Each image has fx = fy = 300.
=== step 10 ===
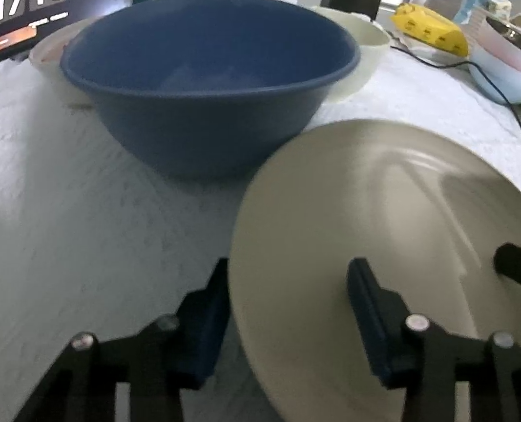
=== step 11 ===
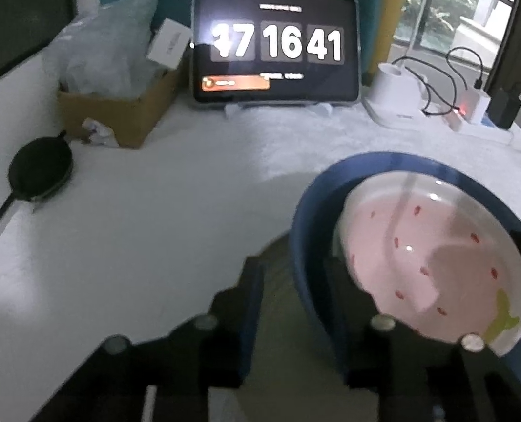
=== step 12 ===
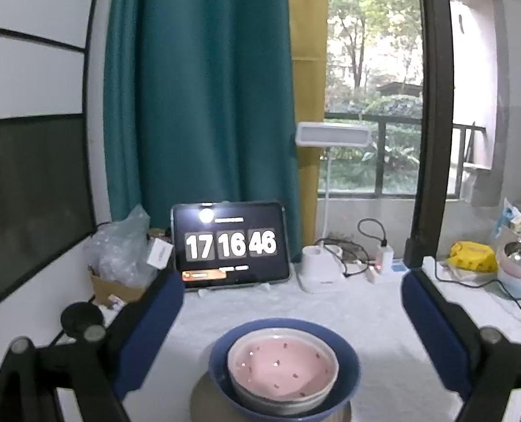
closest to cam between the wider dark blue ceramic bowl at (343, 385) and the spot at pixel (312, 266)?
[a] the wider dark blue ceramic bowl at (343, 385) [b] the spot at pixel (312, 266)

[a]

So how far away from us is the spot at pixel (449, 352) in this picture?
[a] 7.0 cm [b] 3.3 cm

[a]

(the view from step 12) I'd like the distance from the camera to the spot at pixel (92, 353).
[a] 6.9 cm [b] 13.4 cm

[a]

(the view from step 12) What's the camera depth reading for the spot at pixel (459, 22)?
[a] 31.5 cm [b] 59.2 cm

[b]

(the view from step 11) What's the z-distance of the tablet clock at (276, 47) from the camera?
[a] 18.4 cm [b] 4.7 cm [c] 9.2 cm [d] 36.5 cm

[d]

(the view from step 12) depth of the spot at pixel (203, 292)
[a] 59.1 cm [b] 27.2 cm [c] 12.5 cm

[a]

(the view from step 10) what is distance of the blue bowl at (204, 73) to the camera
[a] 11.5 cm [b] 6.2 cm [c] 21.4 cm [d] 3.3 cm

[c]

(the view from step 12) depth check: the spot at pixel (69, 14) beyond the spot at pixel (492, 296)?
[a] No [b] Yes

[a]

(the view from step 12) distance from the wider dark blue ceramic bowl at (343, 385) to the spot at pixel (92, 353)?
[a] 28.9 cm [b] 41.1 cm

[a]

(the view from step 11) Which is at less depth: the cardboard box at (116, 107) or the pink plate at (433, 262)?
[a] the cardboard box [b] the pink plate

[b]

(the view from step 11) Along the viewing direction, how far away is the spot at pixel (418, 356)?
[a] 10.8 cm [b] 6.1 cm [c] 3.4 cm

[b]

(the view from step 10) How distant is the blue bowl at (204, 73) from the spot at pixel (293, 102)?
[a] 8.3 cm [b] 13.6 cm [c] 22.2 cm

[b]

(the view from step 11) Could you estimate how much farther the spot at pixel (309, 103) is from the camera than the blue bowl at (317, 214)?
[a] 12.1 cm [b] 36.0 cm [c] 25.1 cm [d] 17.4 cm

[c]

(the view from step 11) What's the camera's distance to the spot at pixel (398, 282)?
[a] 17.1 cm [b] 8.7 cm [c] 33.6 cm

[a]

